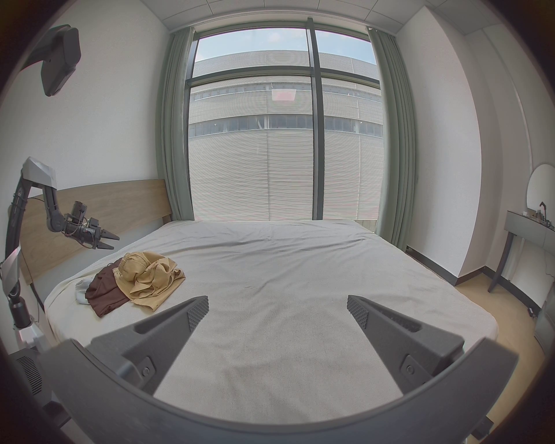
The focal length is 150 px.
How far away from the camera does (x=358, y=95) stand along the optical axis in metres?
1.204

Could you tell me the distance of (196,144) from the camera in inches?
55.96

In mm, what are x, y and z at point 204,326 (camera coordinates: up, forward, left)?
(-306, 358, 212)

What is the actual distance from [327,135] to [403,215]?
46.45 inches

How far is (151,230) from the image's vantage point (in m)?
1.169

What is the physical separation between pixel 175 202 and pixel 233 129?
3.232 ft

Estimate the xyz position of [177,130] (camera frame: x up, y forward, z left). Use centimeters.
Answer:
(92.7, 120.6, 100.5)

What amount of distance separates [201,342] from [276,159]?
1.527 m

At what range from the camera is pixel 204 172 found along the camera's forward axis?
4.876 ft

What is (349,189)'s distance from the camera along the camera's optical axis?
1.446 m

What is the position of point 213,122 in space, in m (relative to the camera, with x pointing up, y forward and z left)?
(1.079, 1.368, 0.683)

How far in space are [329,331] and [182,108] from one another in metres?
2.049

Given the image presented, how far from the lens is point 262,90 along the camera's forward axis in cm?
128.6

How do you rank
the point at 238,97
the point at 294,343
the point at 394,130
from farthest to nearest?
the point at 238,97 > the point at 394,130 > the point at 294,343

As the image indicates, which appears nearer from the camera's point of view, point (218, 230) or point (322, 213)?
point (218, 230)

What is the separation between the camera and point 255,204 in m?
1.579

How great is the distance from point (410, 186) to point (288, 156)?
1.348 metres

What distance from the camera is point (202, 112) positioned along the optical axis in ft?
4.384

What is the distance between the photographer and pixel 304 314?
404 millimetres

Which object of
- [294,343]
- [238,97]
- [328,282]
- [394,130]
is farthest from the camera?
[238,97]

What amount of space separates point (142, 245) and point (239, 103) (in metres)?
1.611

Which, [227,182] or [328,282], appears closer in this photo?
[328,282]

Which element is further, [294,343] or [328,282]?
[328,282]
